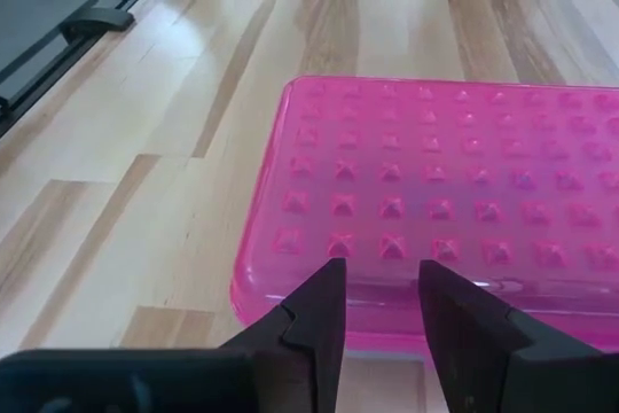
The distance from the fingertips to the pink box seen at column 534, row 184 is 7.3 cm.
